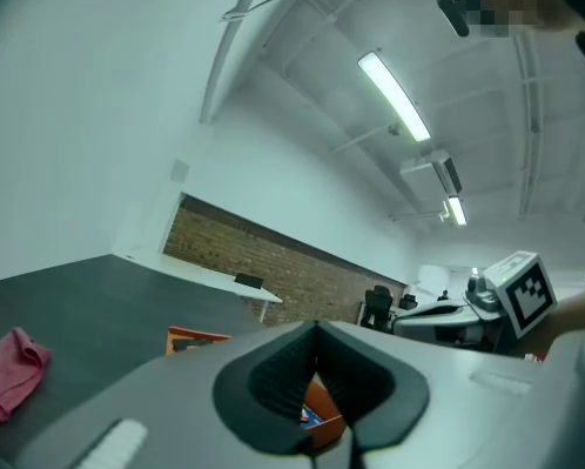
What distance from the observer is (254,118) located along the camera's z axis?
196.8 centimetres

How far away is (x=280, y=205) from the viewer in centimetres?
215.6

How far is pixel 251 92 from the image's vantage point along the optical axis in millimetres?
1932

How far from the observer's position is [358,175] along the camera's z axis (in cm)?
292.0

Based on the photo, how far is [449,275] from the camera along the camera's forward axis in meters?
4.46

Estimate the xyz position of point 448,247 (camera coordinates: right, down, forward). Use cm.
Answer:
(381.5, 31.8, 341.8)

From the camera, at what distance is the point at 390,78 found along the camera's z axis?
1109 millimetres

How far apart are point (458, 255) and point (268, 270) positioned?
14.120 ft

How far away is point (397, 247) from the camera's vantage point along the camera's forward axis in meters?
3.58

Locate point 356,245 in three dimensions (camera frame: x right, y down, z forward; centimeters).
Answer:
(107.1, 17.9, 284.9)

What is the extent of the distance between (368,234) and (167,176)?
3.00m

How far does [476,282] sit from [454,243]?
4.86m

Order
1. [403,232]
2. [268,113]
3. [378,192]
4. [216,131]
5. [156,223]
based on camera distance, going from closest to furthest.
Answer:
[156,223], [216,131], [268,113], [378,192], [403,232]

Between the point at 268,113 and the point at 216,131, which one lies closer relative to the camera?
the point at 216,131

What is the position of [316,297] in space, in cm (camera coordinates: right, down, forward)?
(34.9, 95.6, 255.3)

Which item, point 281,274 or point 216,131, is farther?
point 281,274

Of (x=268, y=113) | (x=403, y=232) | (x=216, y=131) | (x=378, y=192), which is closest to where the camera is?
(x=216, y=131)

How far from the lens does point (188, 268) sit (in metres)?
1.31

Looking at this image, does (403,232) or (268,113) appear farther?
(403,232)

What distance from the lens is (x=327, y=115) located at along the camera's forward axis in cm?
200.0

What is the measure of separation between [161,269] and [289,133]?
214.2 cm

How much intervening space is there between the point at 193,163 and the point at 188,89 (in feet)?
2.77

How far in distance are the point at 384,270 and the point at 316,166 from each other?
2.48 m
